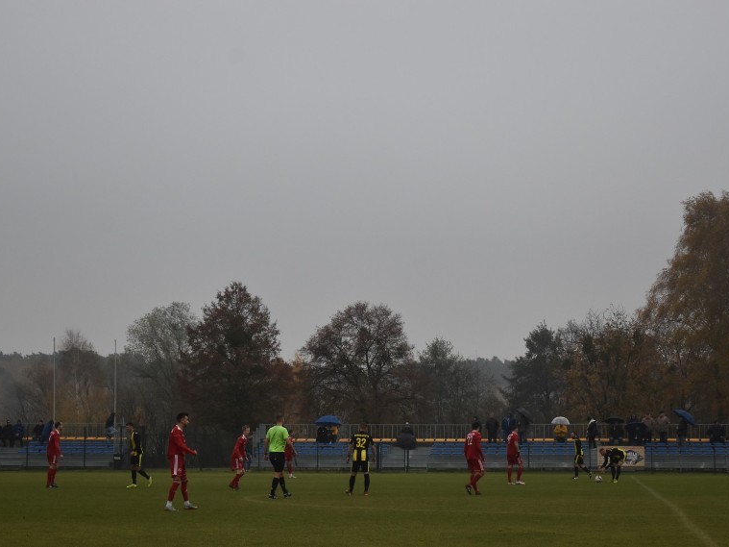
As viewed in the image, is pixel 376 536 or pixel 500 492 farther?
pixel 500 492

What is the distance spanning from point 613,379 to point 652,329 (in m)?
6.85

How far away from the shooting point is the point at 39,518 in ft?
67.5

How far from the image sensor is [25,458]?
191 ft

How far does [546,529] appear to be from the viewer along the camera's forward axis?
18.2 m

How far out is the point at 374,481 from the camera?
4079cm

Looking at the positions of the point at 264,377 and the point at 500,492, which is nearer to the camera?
the point at 500,492

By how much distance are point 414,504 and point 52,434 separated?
14797 mm

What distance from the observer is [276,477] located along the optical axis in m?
27.3

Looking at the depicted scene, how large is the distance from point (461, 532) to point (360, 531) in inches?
68.3

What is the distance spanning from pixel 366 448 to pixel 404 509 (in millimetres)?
6092

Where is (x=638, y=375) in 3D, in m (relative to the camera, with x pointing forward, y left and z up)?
(75.34, -19.97, -7.43)

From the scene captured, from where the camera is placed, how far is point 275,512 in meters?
22.4

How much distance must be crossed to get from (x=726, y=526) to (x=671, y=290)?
196ft

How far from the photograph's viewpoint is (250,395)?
3076 inches

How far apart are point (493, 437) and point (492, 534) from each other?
3955 cm

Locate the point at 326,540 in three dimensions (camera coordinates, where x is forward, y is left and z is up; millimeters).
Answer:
(16165, 605, -4198)

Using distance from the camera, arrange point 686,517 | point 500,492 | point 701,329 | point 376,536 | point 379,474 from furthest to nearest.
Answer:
point 701,329
point 379,474
point 500,492
point 686,517
point 376,536

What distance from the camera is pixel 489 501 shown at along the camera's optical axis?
87.5 feet

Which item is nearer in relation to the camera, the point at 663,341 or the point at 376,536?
the point at 376,536

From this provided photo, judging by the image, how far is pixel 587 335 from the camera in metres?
78.4

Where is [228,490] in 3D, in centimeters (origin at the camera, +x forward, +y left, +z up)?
(3207, 426, -678)

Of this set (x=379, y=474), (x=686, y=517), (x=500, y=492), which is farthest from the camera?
(x=379, y=474)
